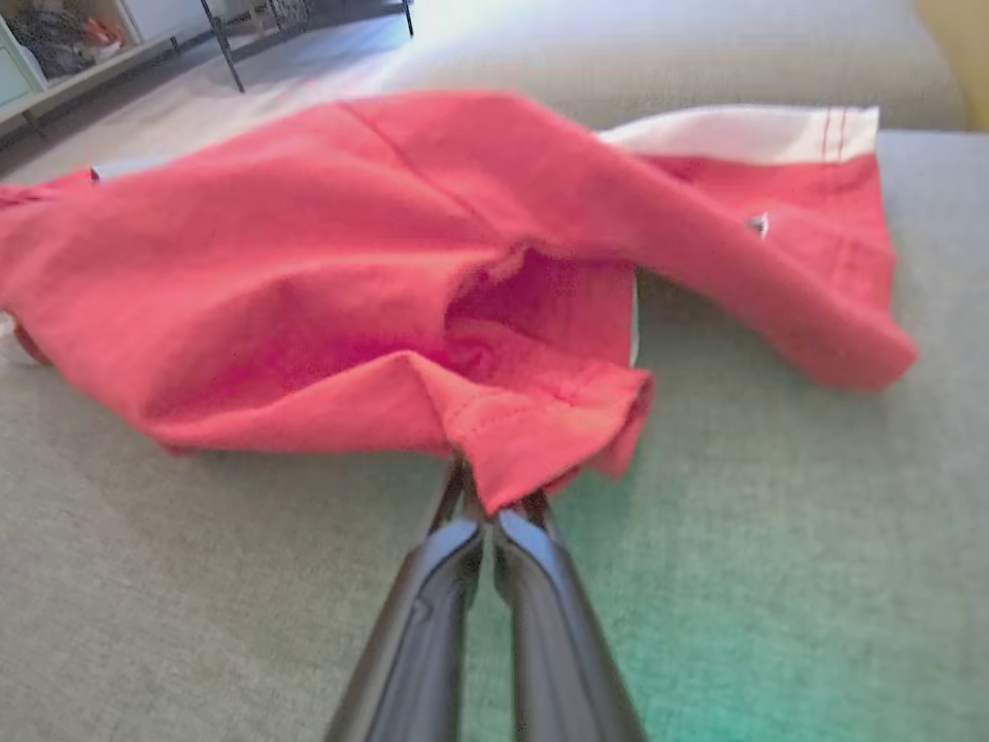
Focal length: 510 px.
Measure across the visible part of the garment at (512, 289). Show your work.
Real span ≈ 24.7 cm
Edges: (56, 365), (885, 228)
Span in pixels = √((885 − 56)² + (365 − 228)²) = 840 px
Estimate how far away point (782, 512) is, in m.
0.117
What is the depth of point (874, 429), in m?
0.127
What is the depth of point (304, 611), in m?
0.121
